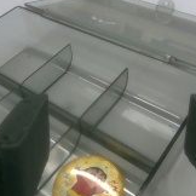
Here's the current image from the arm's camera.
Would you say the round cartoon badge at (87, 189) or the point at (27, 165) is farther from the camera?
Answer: Probably the round cartoon badge at (87, 189).
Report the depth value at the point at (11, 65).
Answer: About 25.2 cm.
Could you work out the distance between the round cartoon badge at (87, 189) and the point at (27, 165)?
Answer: Roughly 9.5 cm in a straight line.
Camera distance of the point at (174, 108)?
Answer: The point at (174, 108) sits about 20.8 cm away.
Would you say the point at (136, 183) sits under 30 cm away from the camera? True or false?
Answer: True.
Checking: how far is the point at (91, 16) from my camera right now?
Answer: Looks like 30.1 cm.
